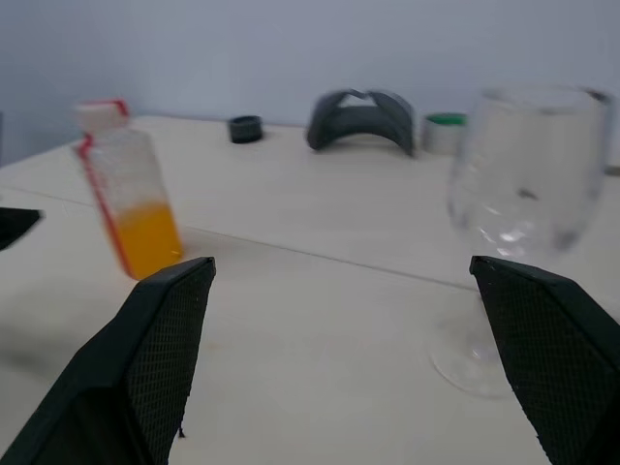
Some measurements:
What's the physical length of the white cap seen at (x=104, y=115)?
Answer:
About 1.5 in.
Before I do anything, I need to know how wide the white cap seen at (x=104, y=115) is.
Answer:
Just about 0.8 in.
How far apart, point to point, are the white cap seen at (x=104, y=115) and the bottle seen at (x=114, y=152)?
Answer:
They're about 1.1 in apart.
